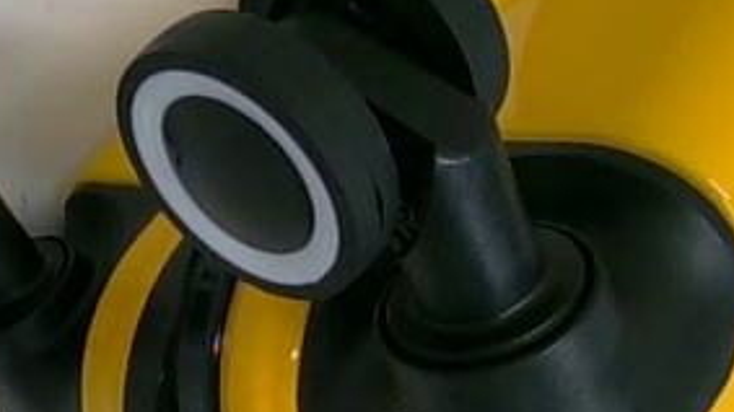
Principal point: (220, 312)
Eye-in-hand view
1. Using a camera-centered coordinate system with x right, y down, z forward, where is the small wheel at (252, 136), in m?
(0.005, -0.029, 0.165)
